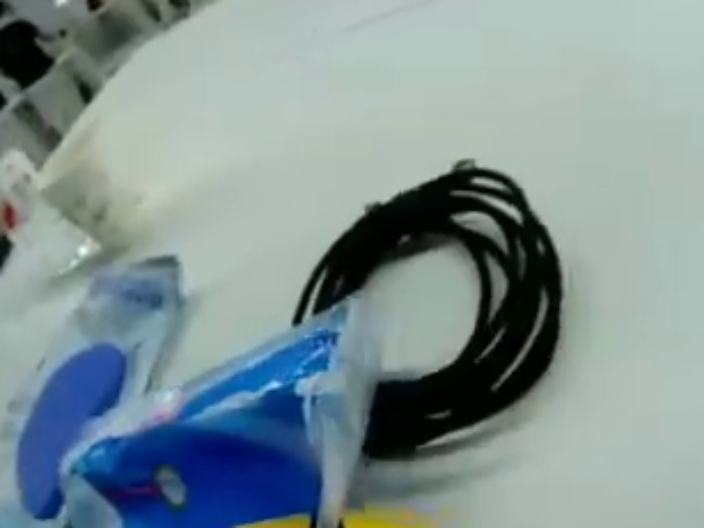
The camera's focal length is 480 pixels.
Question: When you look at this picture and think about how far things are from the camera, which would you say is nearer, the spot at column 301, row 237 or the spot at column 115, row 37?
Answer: spot at column 301, row 237

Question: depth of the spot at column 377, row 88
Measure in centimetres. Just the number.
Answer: 33

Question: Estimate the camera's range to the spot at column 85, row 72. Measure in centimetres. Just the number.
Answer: 239

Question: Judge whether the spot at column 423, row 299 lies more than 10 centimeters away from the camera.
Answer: Yes.

